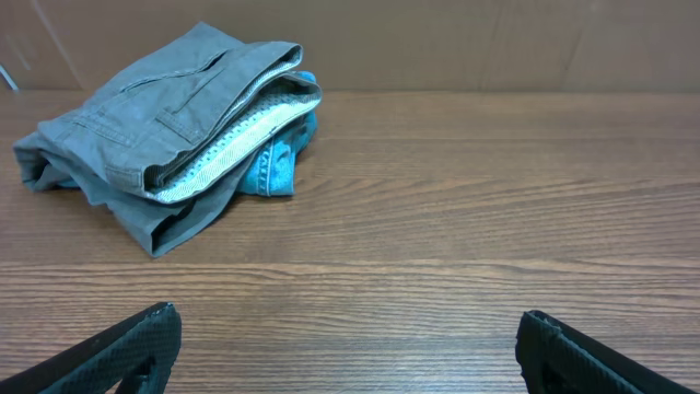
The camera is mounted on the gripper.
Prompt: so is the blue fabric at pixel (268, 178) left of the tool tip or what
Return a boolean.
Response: true

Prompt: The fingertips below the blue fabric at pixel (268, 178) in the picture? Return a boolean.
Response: true

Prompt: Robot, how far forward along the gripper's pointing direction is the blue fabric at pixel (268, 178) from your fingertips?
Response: 10.2 in

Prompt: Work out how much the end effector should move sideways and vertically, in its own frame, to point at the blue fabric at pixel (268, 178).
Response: left by 3.3 in / down by 2.7 in

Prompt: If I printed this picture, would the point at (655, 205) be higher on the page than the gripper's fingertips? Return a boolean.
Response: true

